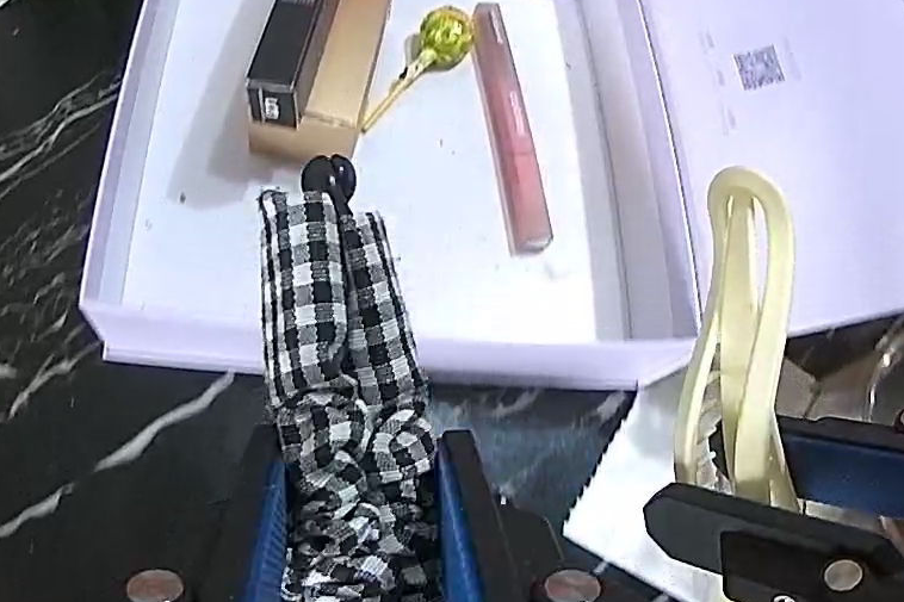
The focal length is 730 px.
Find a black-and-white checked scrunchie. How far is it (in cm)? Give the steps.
Position in the image: (347, 407)
Edges: (285, 472), (435, 449)
Apparent span = √((435 − 285)² + (472 − 449)²) = 152 px
Physical span ≈ 2.4 cm
Depth = focal length × physical span ÷ apparent span = 730 × 2.4 ÷ 152 = 11.5 cm
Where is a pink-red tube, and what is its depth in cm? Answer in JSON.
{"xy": [511, 126], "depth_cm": 32.0}
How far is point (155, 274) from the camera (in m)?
0.285
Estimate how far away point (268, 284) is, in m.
0.115
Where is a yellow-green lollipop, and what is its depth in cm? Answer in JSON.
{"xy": [439, 37], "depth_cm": 32.5}
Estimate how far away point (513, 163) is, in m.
0.315
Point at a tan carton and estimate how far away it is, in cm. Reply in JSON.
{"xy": [347, 73], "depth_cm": 28.8}
